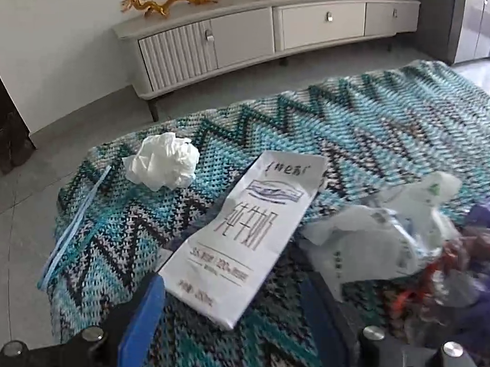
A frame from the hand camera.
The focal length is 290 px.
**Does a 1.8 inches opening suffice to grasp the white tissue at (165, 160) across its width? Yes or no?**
no

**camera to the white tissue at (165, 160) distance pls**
~21.5 centimeters

